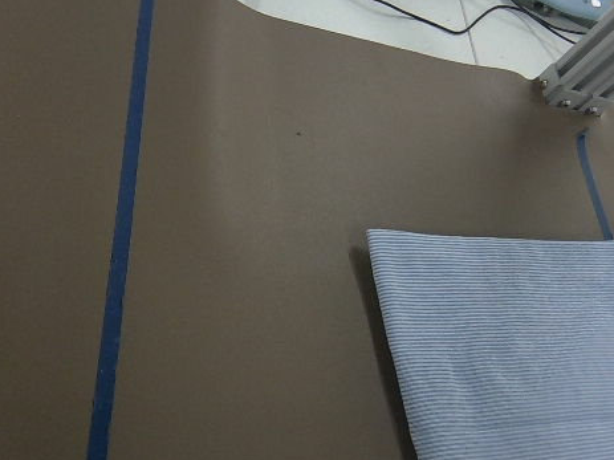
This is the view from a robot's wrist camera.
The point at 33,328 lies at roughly 32.1 cm from the camera.
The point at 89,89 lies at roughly 40.3 cm from the camera.
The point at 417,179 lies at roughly 48.0 cm from the camera.
